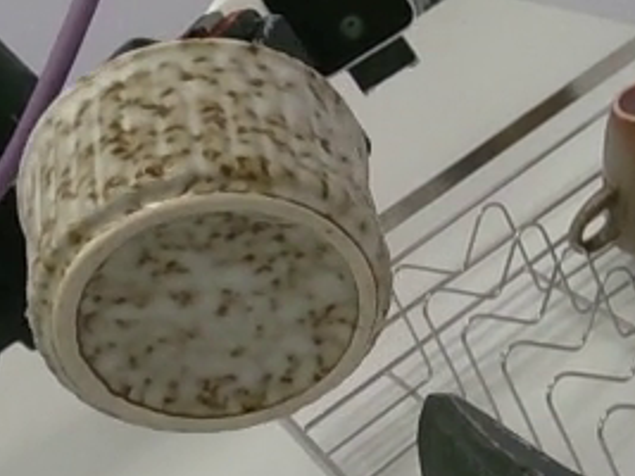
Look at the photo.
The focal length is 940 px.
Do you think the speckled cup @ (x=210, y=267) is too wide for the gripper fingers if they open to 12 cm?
No.

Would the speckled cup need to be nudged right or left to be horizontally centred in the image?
Right.

